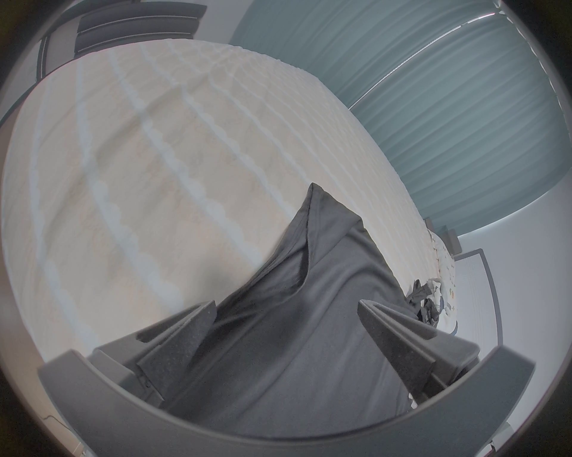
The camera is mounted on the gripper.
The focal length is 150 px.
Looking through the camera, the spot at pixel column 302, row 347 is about 0.130 m away.
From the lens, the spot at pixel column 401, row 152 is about 1.061 m away.
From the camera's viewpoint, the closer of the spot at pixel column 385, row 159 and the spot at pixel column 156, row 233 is the spot at pixel column 156, row 233.
